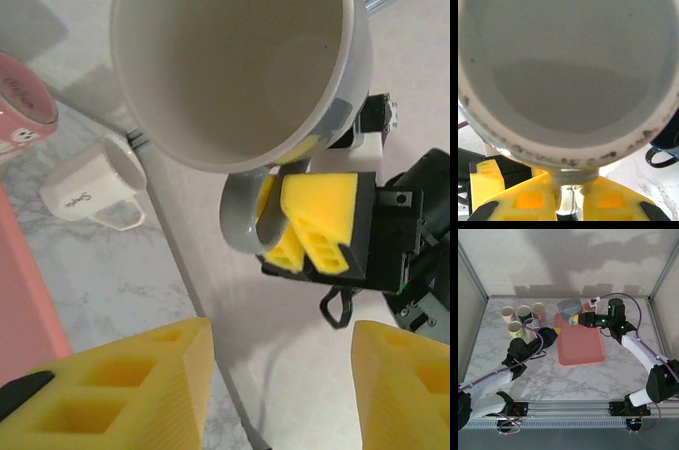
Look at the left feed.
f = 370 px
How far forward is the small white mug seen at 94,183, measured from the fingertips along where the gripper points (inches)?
13.1 inches
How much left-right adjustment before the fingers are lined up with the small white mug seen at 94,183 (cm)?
left 23.0 centimeters
